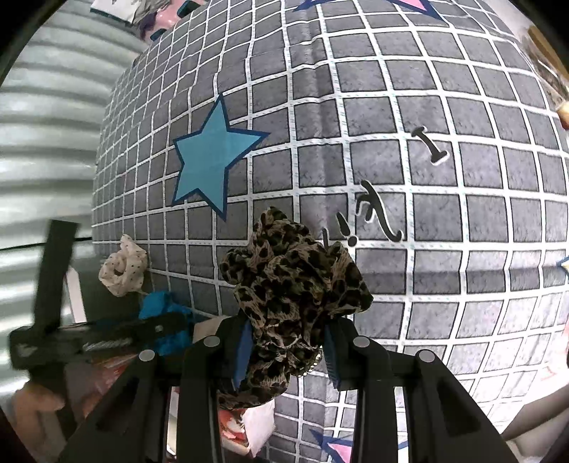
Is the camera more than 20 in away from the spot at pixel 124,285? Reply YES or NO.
NO
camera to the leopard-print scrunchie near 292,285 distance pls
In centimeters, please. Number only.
9.3
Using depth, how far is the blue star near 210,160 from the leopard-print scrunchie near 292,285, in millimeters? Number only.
167
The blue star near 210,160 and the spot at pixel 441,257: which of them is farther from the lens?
blue star near 210,160
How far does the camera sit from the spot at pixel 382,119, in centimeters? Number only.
13.2
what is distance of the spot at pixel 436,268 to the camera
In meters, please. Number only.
0.126
